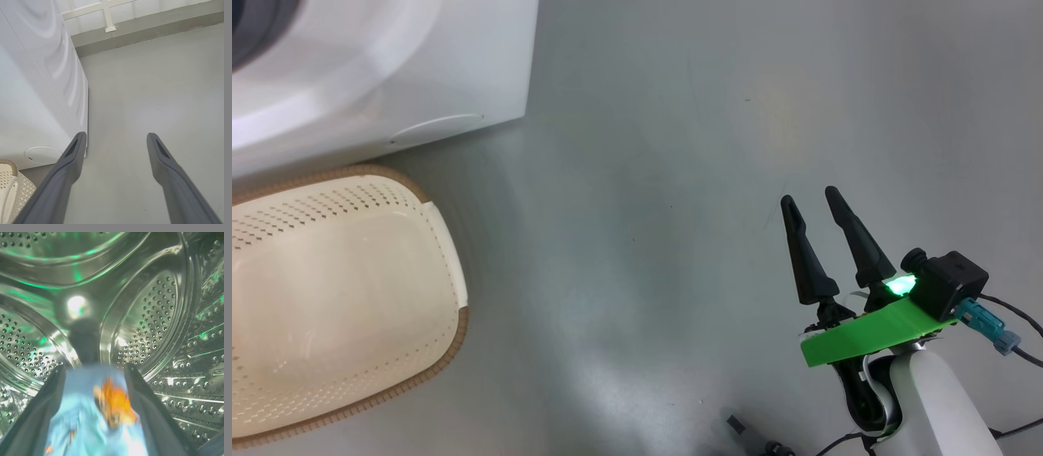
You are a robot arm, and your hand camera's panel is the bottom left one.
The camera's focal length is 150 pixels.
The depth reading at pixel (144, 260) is 11.0 inches.
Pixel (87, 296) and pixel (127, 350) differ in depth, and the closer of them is pixel (87, 296).
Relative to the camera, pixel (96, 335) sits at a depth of 12.5 inches.
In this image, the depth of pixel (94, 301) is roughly 11.7 inches.
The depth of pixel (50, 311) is 11.4 inches.
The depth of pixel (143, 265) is 11.3 inches.
